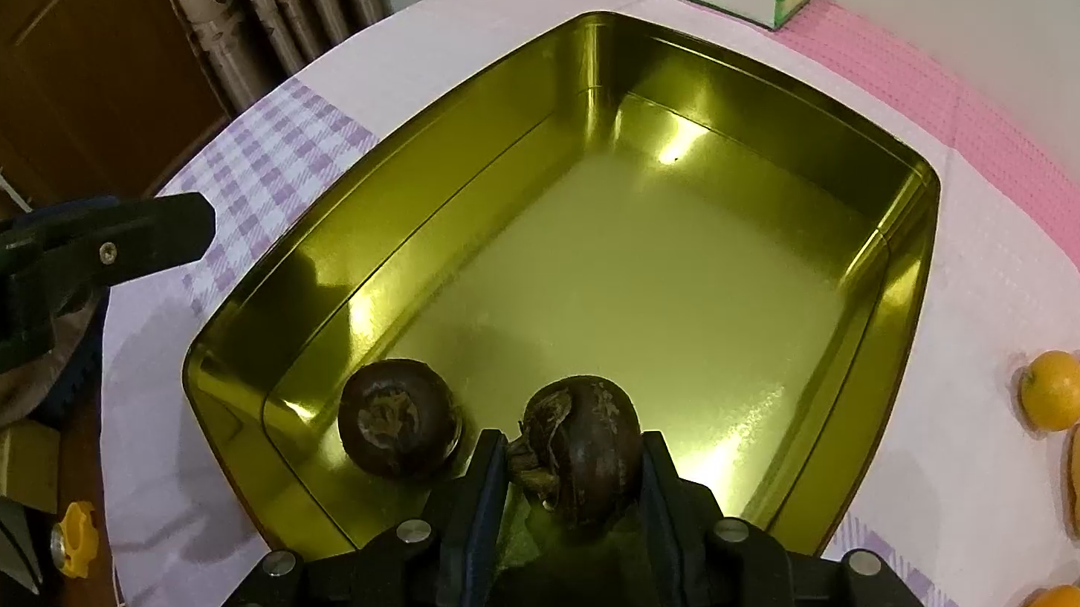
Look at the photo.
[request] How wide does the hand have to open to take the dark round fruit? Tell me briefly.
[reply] I'd put it at 33 millimeters.
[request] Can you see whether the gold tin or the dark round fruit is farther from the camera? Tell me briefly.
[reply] The gold tin, by depth.
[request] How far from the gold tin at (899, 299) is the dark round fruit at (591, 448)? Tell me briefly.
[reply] It comes to 111 millimeters.
